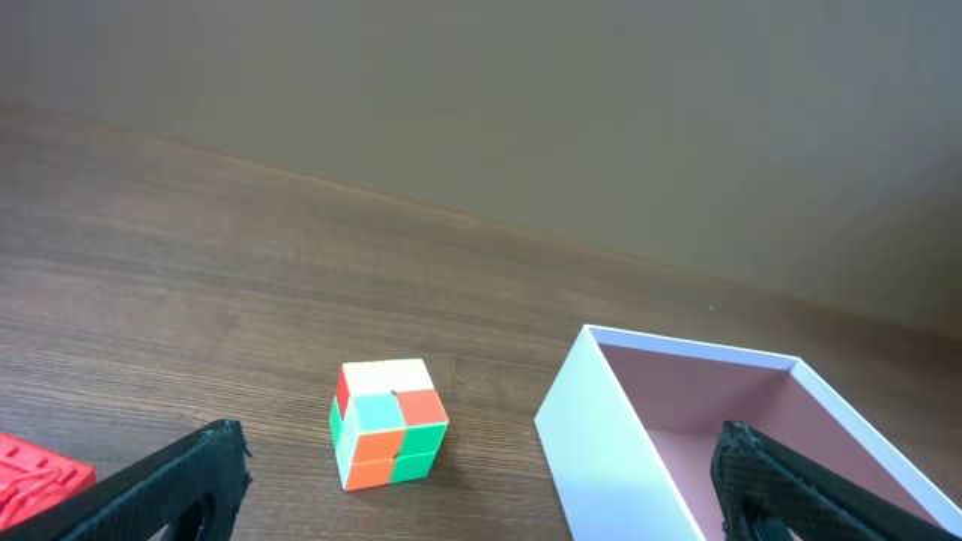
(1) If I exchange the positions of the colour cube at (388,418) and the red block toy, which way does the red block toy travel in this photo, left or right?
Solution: right
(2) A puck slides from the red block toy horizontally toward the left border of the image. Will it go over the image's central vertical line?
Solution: no
